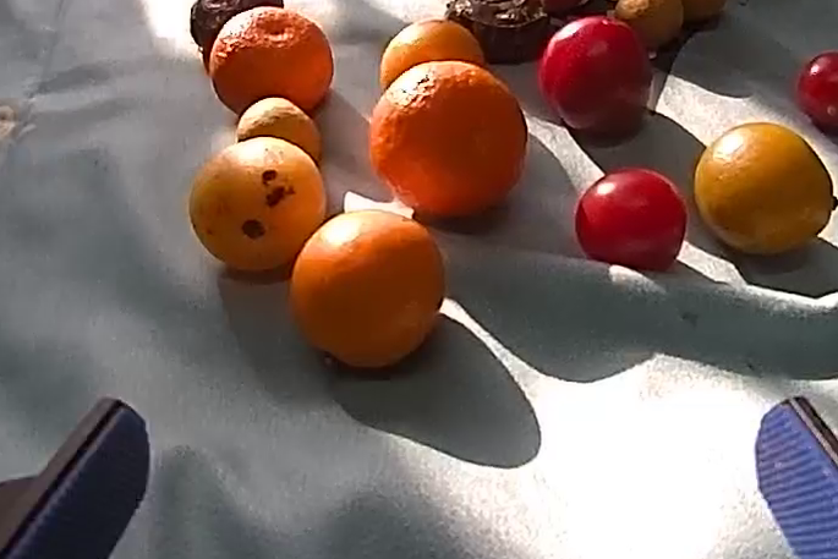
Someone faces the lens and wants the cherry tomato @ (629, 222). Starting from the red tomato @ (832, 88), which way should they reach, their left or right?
right
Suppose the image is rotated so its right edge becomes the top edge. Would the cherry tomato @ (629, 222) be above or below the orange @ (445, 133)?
above
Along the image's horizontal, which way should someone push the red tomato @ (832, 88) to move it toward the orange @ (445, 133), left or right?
left
